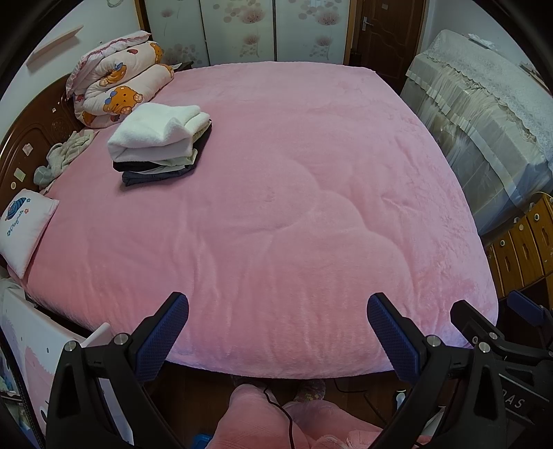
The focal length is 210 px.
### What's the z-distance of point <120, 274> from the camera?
421 mm

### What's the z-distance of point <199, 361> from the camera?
363 mm

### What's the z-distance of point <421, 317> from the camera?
360 mm

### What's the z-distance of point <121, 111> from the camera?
809 mm

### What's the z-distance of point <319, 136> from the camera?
651 mm

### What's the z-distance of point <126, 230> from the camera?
488 mm

